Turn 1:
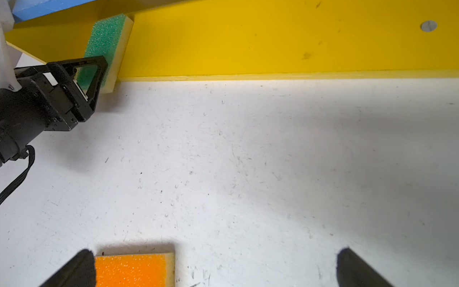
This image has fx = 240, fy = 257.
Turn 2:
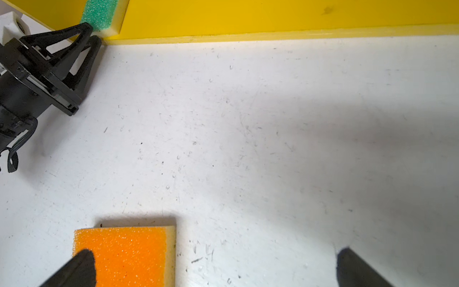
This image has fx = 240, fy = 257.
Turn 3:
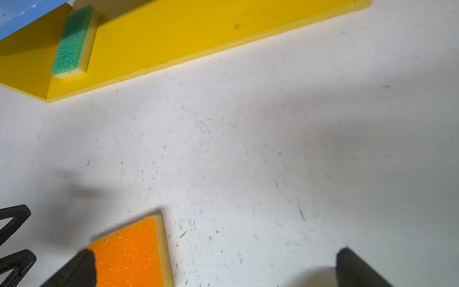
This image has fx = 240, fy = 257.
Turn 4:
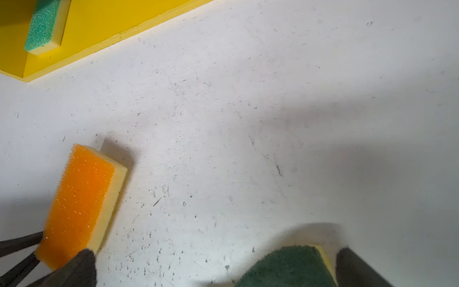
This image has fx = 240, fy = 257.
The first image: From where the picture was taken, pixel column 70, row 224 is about 31.8 cm away.
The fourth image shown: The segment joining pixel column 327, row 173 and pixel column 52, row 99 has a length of 39.2 cm.
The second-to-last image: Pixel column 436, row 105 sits 19.2 cm from the camera.
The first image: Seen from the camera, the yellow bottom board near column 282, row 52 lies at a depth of 23.7 cm.
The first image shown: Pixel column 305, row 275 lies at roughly 19.5 cm from the camera.
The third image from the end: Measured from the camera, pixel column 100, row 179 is 28.3 cm away.
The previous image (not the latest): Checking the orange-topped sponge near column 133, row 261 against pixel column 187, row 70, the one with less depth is the orange-topped sponge near column 133, row 261.
